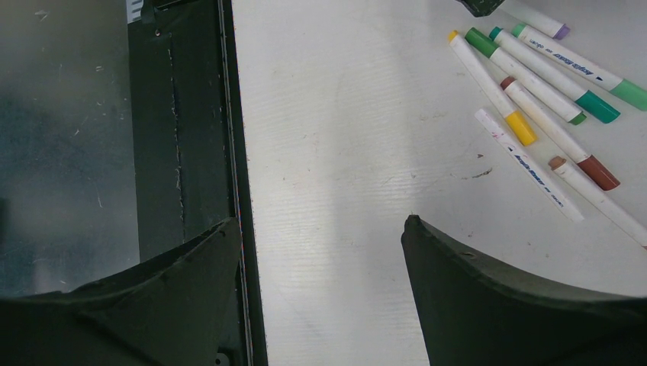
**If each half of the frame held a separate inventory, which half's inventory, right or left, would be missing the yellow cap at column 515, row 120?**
left

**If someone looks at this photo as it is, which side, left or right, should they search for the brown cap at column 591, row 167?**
right

